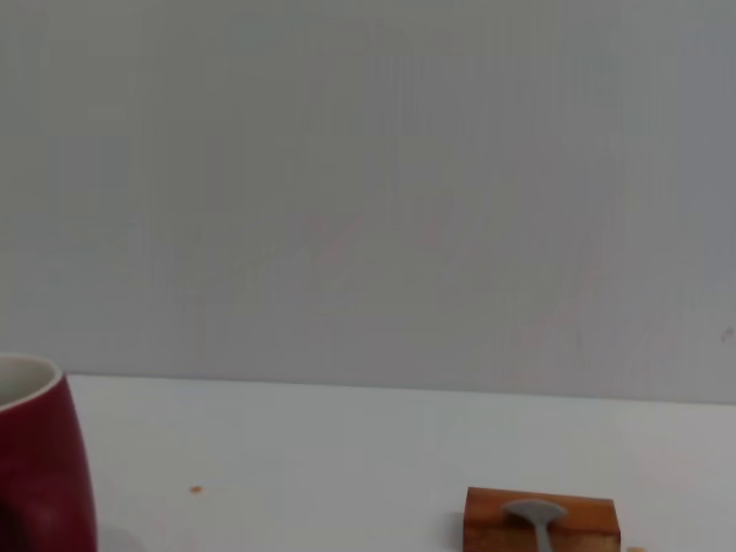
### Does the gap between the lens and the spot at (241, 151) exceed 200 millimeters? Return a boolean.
true

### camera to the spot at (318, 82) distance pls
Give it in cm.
46.4 centimeters

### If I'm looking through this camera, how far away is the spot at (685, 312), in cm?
47.0 centimeters

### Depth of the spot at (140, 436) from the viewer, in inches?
17.0 inches

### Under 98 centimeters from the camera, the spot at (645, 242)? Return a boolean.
true

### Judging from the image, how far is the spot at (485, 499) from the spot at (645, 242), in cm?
22.2 centimeters

